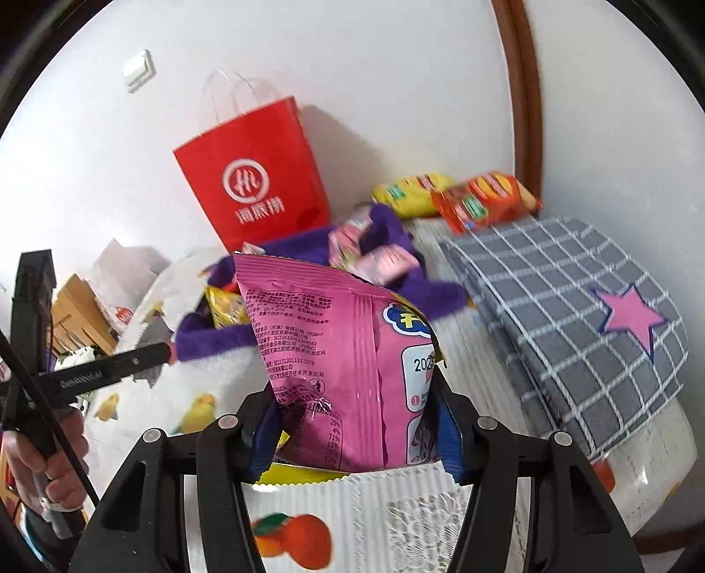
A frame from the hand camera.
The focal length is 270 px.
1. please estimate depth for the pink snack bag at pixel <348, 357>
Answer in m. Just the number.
0.095
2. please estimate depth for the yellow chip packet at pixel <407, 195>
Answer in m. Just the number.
0.460
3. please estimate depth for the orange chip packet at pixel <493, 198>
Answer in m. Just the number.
0.391
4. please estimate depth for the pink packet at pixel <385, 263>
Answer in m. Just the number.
0.318
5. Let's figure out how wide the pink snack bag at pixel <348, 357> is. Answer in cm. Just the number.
6.2
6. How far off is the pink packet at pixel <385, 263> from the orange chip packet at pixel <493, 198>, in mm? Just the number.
243
